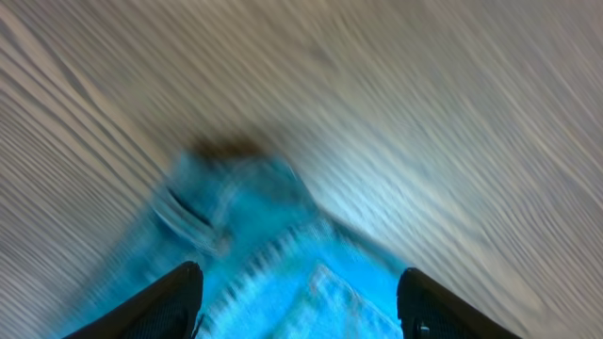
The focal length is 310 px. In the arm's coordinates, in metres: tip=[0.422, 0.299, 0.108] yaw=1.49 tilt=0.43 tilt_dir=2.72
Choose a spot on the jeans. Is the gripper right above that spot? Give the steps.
Jeans: at (300, 282)
Where the gripper would land: (275, 211)
Gap right in the image ≈ 0.017 m
Gap up in the image ≈ -0.050 m
Image right, in the arm's axes = (cos(yaw), sin(yaw)) = (cos(1.49), sin(1.49)) = (0.081, 0.997)
Image up, in the arm's axes = (-sin(yaw), cos(yaw)) = (-0.997, 0.081)
Move = gap right × image right + gap up × image up = 0.017 × (0.081, 0.997) + (-0.050) × (-0.997, 0.081) = (0.051, 0.013) m
Target = tip + move = (0.422, 0.299) + (0.051, 0.013) = (0.473, 0.312) m
Distance to move = √(0.051² + 0.013²) = 0.053 m
Lined up (within 0.02 m)? 0.053 ≥ 0.02, so no
